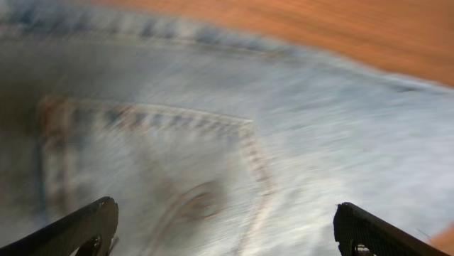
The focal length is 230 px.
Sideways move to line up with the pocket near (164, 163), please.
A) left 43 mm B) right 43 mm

A

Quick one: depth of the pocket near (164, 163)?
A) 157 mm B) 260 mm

A

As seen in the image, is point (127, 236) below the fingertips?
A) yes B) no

A

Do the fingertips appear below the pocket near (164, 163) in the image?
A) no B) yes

B

